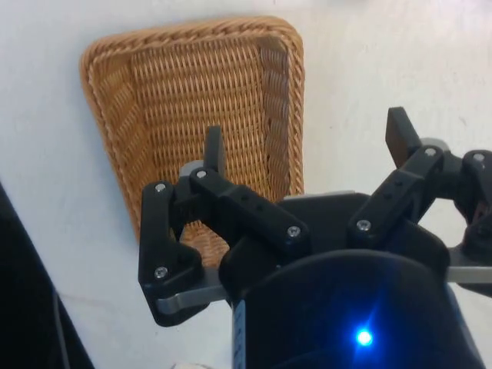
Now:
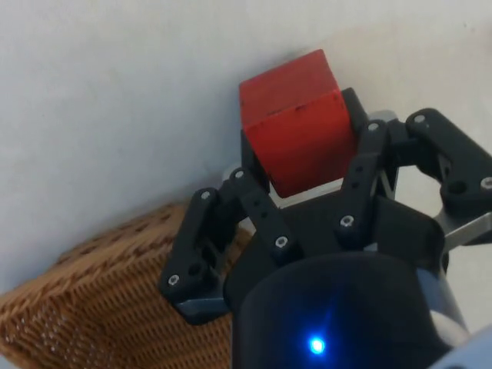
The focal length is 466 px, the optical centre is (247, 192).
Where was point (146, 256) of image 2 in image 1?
[230, 36]
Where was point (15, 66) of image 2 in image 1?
out of view
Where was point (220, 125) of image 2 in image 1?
out of view
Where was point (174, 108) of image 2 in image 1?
out of view
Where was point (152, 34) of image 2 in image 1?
out of view
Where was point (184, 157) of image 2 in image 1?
out of view
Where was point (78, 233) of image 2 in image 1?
[158, 25]
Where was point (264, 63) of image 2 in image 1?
out of view
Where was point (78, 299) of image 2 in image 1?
[137, 81]
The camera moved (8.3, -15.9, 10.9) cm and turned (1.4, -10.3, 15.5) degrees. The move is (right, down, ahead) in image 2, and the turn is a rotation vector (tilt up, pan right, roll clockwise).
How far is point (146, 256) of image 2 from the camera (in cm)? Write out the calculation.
Match in image 1: (230, 36)
Lens distortion: small
Without the rotation = (230, 36) rotated by (-1.4, 10.3, -15.5) degrees = (273, 47)
Disparity in y = 47 - 256 = -209 px
Pixels from centre = 47 - 192 = -145 px
Depth = (focal length × move down - pixels from centre × move ahead) / disparity = (466 × (-15.9) - (-145) × 10.9) / (-209) = (-7409.4 - (-1580.5)) / (-209) = -5828.9 / (-209) = 27.9 cm
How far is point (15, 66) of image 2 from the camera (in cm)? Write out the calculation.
Match in image 1: out of view, so can't triangulate
Depth ≈ 27.2 cm
